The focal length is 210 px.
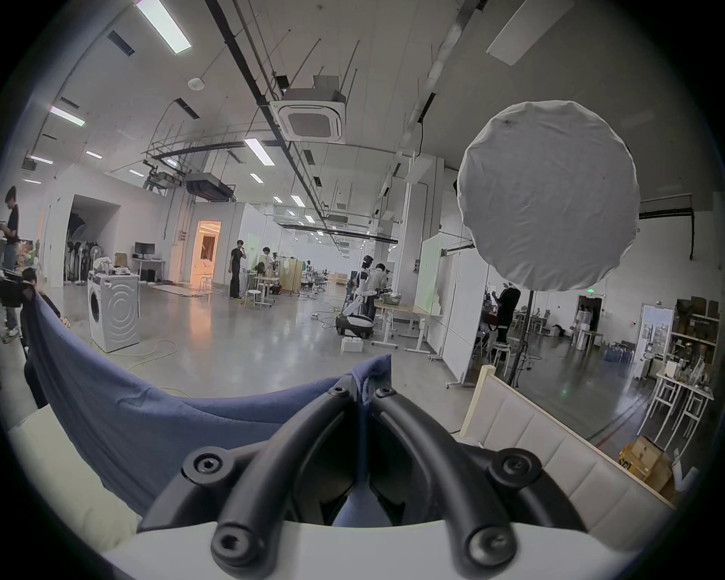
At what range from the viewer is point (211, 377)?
1.765 meters

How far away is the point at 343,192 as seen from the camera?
726.5cm

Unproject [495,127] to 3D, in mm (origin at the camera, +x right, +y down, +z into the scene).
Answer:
(460, -563, 504)

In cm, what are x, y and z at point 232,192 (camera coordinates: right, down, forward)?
(-438.5, -332.2, 590.3)

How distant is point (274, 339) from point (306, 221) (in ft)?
15.899

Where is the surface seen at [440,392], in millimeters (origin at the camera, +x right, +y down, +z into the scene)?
(927, 1208, 2262)

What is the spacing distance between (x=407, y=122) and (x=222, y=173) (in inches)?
224.72

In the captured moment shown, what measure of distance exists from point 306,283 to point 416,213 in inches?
156.90

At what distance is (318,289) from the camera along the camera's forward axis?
21.965ft

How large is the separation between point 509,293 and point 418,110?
382.7cm

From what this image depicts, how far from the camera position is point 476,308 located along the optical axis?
7.824ft

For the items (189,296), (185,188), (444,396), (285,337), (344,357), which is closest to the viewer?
(444,396)

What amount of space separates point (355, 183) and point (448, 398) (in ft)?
23.410

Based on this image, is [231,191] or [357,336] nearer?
[357,336]

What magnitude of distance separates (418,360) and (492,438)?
2713 mm

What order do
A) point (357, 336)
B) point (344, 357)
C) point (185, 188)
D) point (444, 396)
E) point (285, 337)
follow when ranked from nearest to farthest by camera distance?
point (444, 396), point (344, 357), point (285, 337), point (357, 336), point (185, 188)

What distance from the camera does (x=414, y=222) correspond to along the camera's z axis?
18.961ft

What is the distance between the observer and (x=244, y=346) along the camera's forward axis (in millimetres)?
2765

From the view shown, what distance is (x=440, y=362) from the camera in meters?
3.241

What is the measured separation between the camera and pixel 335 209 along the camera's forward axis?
742.7 cm

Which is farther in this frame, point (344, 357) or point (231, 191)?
point (231, 191)

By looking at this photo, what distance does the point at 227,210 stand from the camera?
19.432ft

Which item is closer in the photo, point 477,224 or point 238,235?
point 477,224
